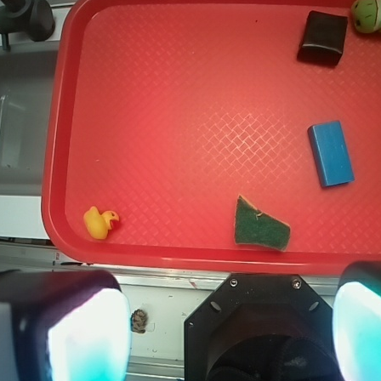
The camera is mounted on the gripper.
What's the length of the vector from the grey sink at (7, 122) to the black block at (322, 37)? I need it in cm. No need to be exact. Somewhere around 38 cm.
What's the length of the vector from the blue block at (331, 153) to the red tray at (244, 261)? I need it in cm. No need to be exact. Somewhere around 14 cm.
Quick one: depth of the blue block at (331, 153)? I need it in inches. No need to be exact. I'd estimate 11 in.
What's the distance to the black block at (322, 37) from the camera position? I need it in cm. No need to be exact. Approximately 29 cm.
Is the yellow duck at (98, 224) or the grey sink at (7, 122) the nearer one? The yellow duck, I think.
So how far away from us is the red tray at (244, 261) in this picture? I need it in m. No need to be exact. It's roughly 0.27 m from the lens.
